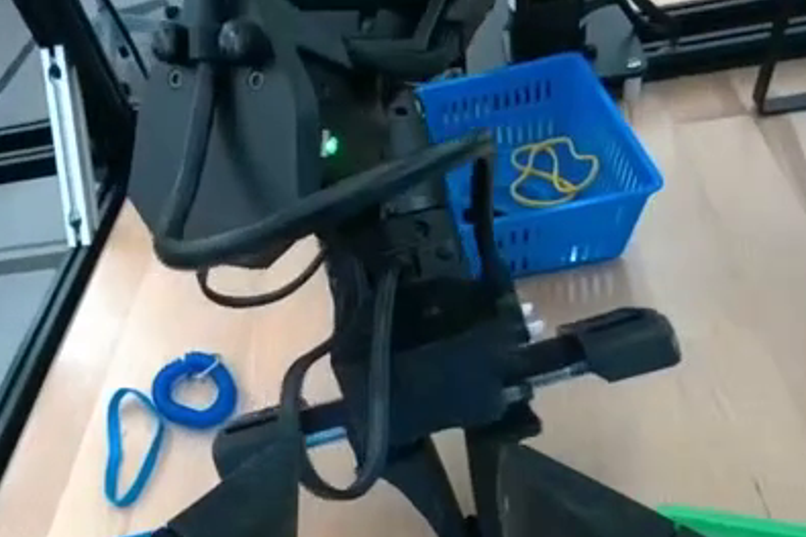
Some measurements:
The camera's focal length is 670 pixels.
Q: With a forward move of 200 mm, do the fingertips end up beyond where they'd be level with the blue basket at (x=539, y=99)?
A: No
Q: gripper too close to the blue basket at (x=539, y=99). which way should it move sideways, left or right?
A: Left
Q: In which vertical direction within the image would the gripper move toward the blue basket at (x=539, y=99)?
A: Up
